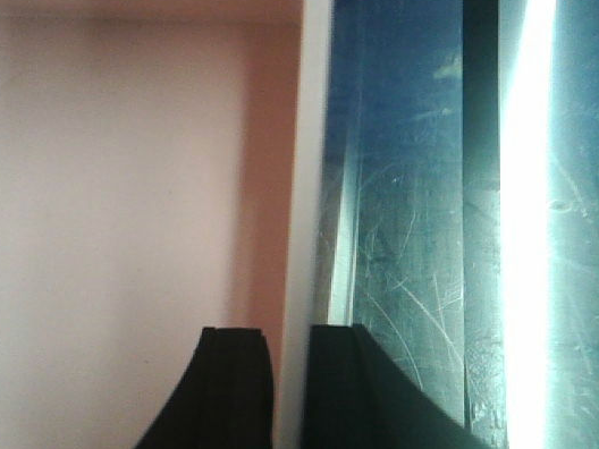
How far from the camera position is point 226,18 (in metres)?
0.195

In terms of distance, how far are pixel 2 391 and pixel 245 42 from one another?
0.144 meters

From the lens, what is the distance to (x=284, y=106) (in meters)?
0.200

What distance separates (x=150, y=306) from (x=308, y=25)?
0.114 metres

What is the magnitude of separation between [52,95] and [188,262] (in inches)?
2.96

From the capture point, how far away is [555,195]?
0.809ft

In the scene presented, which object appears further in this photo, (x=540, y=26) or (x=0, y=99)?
(x=540, y=26)

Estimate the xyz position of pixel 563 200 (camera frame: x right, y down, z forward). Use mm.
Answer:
(113, -11, 246)

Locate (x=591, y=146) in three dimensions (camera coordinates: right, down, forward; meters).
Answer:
(0.127, -0.034, 0.250)

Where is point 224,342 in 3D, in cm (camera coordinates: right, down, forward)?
(-1.3, 2.1, 9.9)

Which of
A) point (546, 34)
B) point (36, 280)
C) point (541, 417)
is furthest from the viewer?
point (546, 34)

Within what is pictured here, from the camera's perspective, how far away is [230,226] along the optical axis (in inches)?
7.57

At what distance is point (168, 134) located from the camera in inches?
7.43

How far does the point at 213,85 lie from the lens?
0.192 metres

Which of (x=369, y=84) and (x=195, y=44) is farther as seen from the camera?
(x=369, y=84)

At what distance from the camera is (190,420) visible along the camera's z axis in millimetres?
80

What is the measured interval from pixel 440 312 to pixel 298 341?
0.159m

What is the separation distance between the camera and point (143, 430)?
7.70 inches

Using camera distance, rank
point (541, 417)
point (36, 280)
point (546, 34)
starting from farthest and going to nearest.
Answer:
1. point (546, 34)
2. point (541, 417)
3. point (36, 280)

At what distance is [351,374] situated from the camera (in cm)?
9.1

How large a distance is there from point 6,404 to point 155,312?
0.058 metres

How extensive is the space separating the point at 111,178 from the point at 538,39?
0.670ft

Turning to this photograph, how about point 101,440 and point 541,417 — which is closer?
point 101,440
